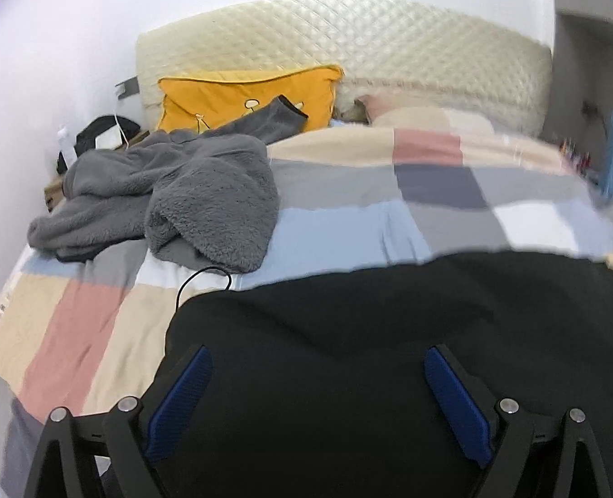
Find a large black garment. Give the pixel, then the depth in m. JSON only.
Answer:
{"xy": [410, 333], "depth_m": 0.118}

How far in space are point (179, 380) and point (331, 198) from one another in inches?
16.44

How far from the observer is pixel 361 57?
0.811 meters

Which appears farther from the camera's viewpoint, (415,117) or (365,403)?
(415,117)

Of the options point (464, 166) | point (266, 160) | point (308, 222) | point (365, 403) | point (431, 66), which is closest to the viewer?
point (365, 403)

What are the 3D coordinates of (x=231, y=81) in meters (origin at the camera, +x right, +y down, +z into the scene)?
(-0.253, -0.559, 0.784)

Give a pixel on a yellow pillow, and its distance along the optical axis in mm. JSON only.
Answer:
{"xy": [247, 97], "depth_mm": 797}

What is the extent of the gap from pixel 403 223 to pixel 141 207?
1.419 ft

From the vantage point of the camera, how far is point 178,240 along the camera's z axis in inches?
14.50

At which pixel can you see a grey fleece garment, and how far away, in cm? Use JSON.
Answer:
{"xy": [175, 188], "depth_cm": 35.9}

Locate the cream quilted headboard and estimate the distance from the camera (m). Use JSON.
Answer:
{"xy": [365, 38], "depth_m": 0.768}

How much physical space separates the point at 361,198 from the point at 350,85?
25.56 inches

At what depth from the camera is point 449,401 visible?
0.261 ft

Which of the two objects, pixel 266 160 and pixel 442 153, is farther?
pixel 442 153

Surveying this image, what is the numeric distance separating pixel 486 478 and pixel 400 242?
0.347 meters

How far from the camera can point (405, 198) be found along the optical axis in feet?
1.522

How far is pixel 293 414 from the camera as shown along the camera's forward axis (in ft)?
0.315

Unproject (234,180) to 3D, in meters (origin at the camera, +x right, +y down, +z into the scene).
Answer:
(-0.109, -0.105, 0.403)

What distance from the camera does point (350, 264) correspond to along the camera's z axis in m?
0.353

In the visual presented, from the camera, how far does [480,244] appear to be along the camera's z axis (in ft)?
1.200

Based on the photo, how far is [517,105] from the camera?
80.7cm

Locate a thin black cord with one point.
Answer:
[213,268]
